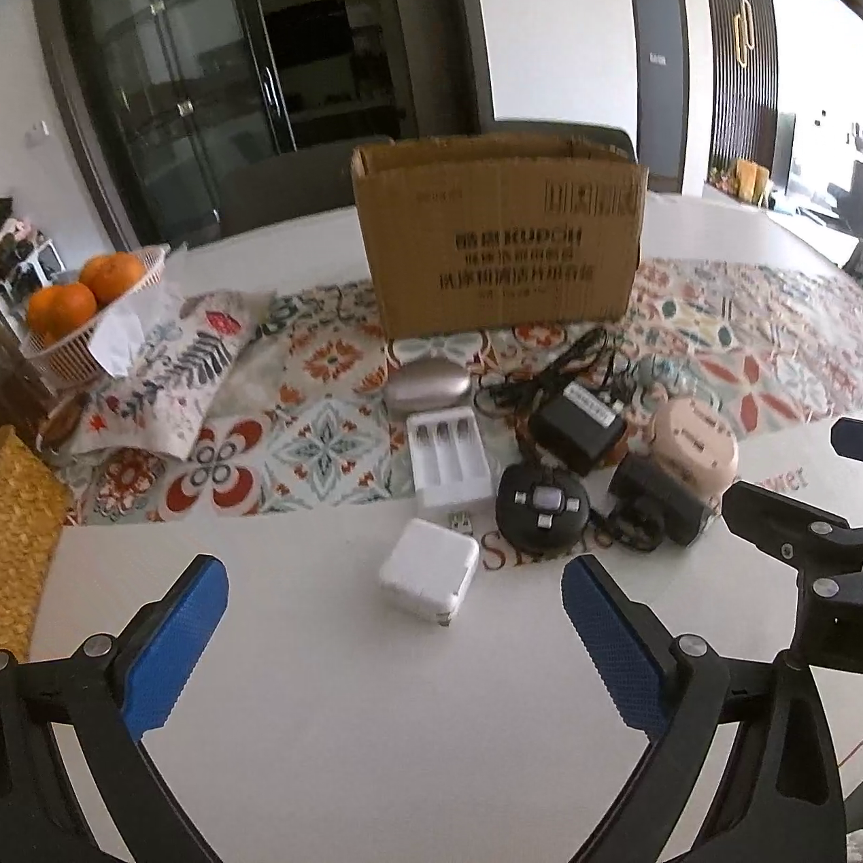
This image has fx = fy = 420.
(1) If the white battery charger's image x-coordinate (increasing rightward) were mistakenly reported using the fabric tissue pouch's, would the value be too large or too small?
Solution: Too small.
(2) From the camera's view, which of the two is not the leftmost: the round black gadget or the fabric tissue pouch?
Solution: The round black gadget.
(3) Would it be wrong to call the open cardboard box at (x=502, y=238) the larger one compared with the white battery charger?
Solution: No.
